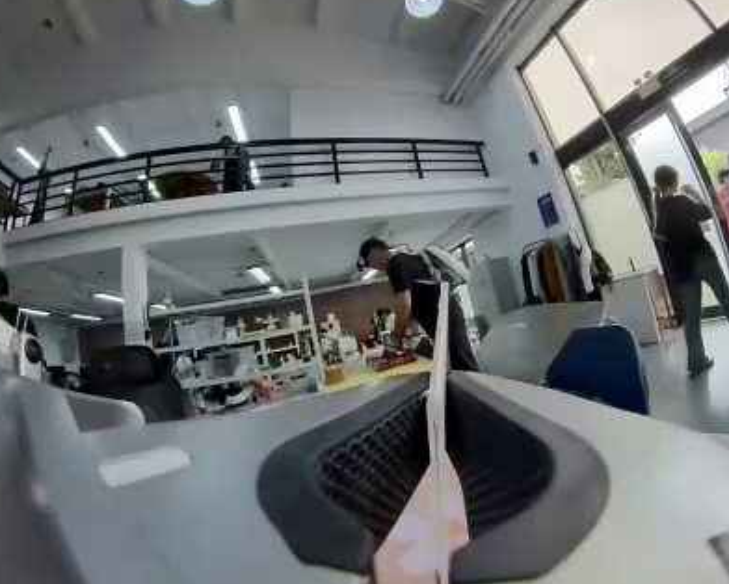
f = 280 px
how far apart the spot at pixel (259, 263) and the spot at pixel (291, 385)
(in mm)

I get 2993 millimetres.

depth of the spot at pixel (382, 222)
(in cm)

It's 430.8 centimetres away.

